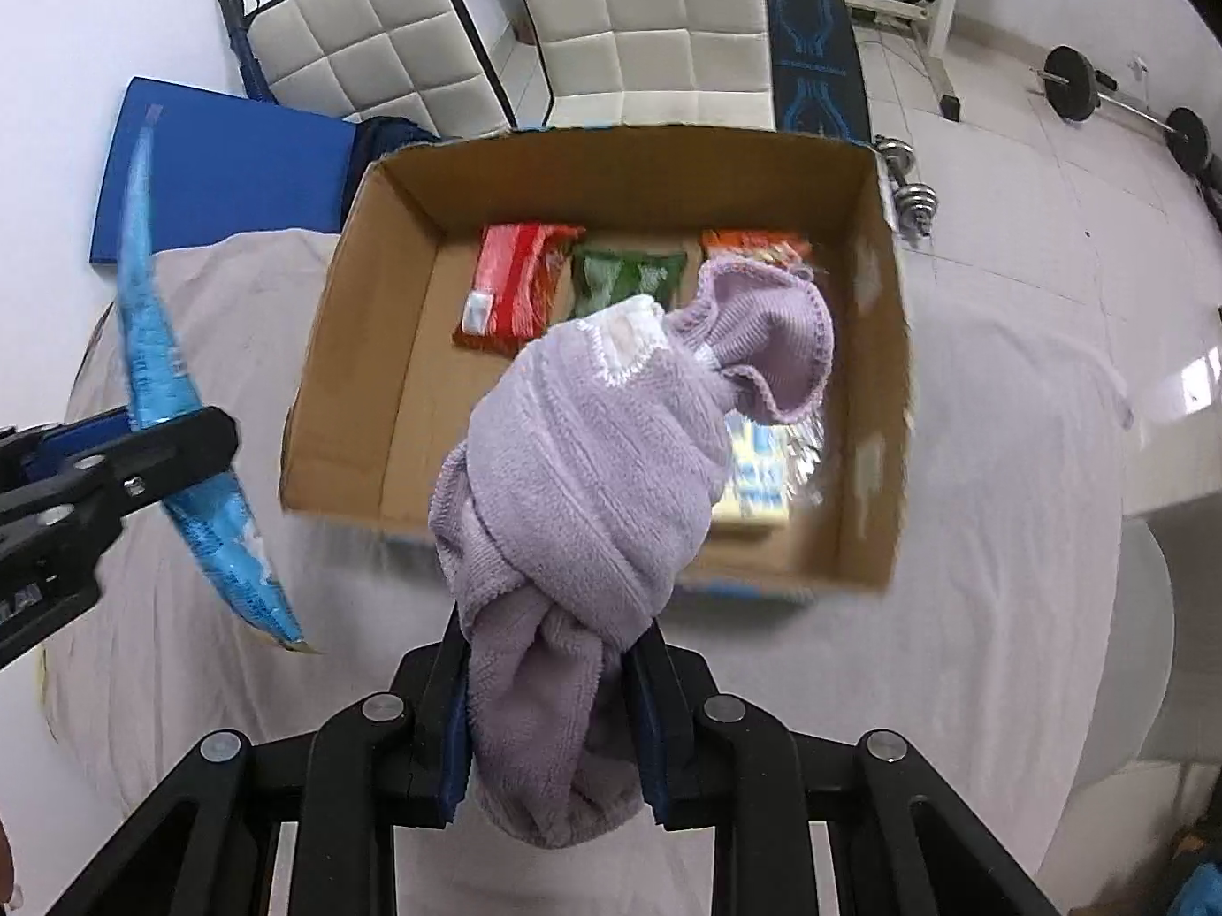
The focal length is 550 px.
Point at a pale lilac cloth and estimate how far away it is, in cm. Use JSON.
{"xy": [572, 504], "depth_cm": 8.9}
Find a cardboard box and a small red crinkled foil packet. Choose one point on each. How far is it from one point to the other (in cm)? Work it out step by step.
Cardboard box: pixel (385, 400), depth ≈ 38.0 cm
Small red crinkled foil packet: pixel (518, 261), depth ≈ 35.8 cm
Gap across the image ≈ 13.5 cm
Depth gap = 38.0 − 35.8 = 2.2 cm
Straight-line distance = √(gap across the image² + depth gap²) = √(13.5² + 2.2²) = 13.7 cm
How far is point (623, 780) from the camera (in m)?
0.097
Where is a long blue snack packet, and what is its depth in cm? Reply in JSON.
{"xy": [213, 516], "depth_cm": 13.6}
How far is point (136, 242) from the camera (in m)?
0.107
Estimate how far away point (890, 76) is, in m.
1.111
